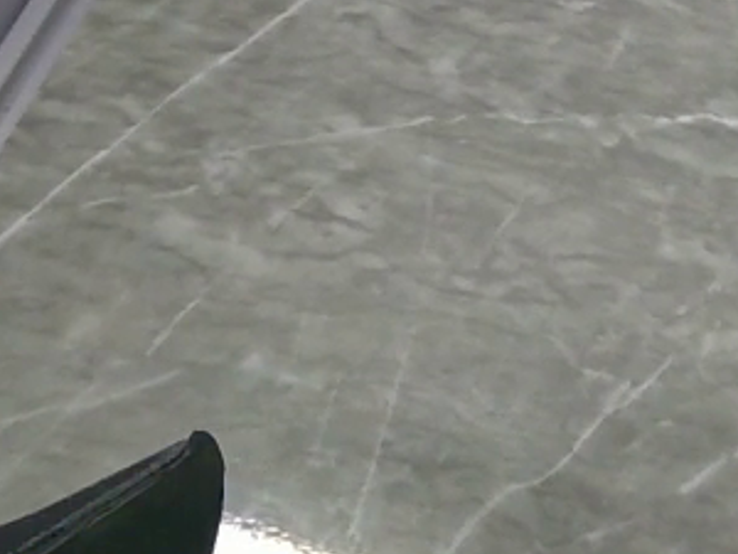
<question>What distance is pixel column 266, row 6 from the camera at, in centimeters? Tell me briefly.</question>
<answer>46.3 cm, roughly.</answer>
<question>What's the distance to pixel column 234, row 309 from the camera position, in centimeters? Tell me briefly.</question>
<answer>Around 40.0 cm.</answer>
<question>camera to pixel column 156, row 301 distance pls
Report lengths in centimeters. Tell me briefly.</question>
<answer>About 40.2 cm.</answer>
<question>How far does pixel column 156, row 301 sit from pixel column 237, row 72, in centimeters? Answer in a sentence.</question>
<answer>That's roughly 11.3 cm.</answer>
